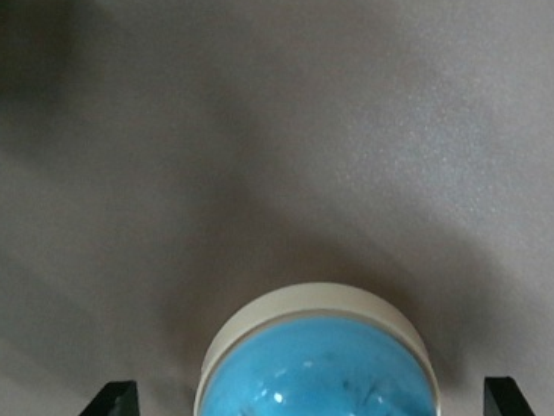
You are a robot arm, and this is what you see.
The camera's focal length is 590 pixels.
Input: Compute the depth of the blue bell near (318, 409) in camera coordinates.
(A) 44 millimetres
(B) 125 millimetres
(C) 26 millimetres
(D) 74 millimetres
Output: B
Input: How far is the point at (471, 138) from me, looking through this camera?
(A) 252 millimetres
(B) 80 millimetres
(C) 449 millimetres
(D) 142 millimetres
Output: D
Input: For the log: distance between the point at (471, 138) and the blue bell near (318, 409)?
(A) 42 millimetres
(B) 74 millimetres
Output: B
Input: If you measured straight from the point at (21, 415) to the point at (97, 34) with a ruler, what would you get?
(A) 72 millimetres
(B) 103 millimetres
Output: B
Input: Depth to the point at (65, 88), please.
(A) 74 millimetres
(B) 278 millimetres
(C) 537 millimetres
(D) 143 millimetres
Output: D
